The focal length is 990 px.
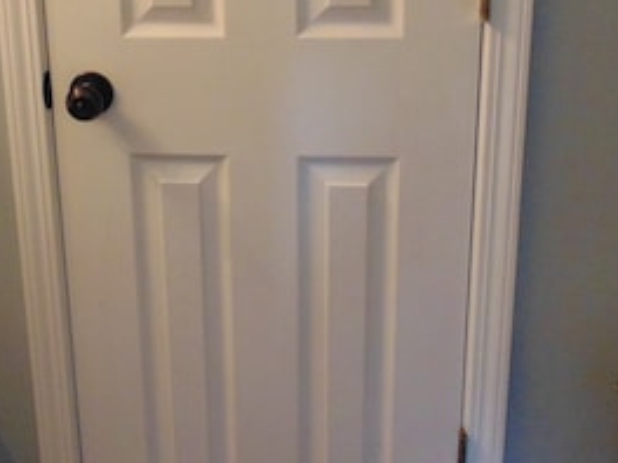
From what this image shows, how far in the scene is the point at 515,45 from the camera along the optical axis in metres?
1.35

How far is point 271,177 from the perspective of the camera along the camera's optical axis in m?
1.45

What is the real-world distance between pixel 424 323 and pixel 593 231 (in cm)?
28

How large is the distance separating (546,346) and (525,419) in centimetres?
13

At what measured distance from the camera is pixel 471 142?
1.42 m

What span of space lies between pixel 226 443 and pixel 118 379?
0.68 ft

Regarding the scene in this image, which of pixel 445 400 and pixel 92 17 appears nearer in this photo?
pixel 92 17

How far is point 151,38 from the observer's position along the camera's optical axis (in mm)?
1360

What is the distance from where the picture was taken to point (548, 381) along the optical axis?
157cm

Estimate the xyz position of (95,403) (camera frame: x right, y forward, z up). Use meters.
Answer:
(-0.35, 1.61, -0.28)

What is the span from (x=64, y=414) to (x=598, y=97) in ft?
3.13

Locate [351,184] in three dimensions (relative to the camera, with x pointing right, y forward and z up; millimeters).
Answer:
(60, 1452, 70)

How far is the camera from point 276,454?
1646mm

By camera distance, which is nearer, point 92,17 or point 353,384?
point 92,17

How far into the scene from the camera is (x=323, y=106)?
1.40 m

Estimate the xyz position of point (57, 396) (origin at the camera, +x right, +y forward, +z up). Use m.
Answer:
(-0.41, 1.60, -0.26)

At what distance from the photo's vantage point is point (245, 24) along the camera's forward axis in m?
1.35

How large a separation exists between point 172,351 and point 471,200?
20.4 inches

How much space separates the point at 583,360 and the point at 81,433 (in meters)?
0.80

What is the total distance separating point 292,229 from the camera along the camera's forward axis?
1.48 meters
